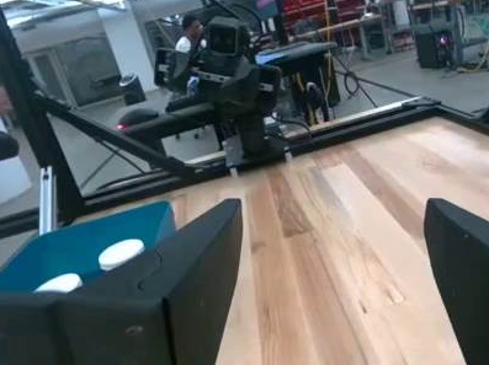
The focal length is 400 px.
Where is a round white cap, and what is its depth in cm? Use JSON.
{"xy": [126, 247], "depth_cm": 42.9}
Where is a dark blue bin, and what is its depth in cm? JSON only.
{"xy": [63, 252], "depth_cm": 53.4}
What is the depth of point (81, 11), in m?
3.52
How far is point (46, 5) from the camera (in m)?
3.45
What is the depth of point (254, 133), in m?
0.70
